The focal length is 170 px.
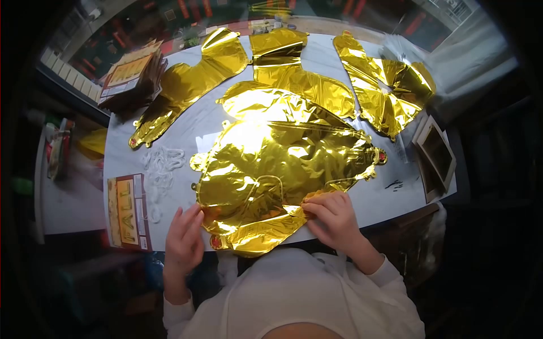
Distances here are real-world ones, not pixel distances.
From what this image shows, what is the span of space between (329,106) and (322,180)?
181 millimetres

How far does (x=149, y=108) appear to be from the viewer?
0.362m

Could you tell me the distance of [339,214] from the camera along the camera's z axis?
297mm

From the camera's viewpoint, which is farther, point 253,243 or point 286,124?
point 286,124

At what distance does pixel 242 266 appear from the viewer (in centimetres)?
46.4

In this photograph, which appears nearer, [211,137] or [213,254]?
[211,137]

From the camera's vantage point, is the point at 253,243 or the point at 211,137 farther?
the point at 211,137

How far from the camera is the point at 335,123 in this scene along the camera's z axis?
14.66 inches

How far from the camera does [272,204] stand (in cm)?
35.4

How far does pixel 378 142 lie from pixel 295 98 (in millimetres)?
230

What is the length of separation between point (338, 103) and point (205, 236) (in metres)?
0.438

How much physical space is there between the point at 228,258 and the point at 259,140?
39.4 cm

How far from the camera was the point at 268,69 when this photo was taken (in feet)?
1.252

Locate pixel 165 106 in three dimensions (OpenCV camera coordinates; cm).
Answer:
(-29.7, -19.5, 36.4)

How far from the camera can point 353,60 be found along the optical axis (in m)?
0.404

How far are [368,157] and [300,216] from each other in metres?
0.215

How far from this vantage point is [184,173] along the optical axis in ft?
1.149

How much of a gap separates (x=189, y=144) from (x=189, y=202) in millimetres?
133

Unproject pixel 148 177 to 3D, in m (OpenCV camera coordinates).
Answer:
(-0.310, -0.006, 0.336)

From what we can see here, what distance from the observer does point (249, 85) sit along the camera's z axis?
0.375 metres

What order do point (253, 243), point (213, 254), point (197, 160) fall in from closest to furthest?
1. point (253, 243)
2. point (197, 160)
3. point (213, 254)

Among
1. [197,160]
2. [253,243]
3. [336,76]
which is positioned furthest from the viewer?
[336,76]

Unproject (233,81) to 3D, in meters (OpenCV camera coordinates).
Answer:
(-0.111, -0.251, 0.381)
